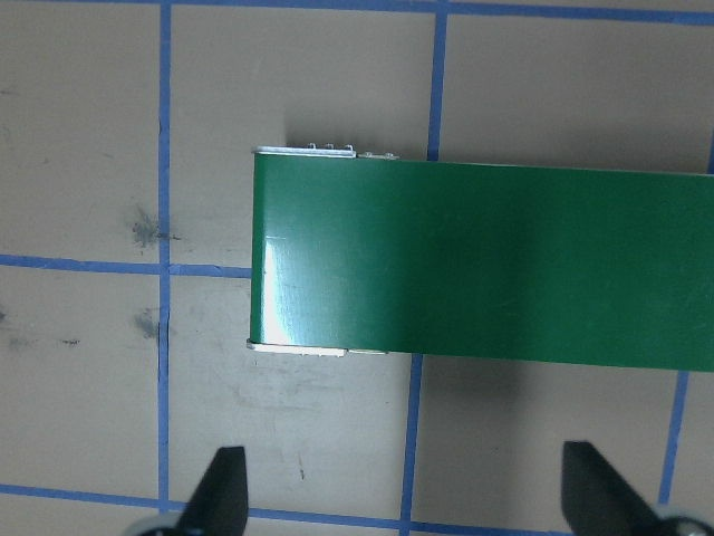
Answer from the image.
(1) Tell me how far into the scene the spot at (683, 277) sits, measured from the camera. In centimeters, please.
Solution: Approximately 38.8 cm
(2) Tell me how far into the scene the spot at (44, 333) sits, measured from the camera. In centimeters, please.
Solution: Approximately 49.6 cm
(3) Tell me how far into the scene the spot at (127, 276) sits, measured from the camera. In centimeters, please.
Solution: Approximately 48.4 cm
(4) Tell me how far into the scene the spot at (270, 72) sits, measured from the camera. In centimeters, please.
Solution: Approximately 45.3 cm
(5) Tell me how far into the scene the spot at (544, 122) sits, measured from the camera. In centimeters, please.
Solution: Approximately 44.6 cm
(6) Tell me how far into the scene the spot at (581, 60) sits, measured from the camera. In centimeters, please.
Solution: Approximately 43.8 cm
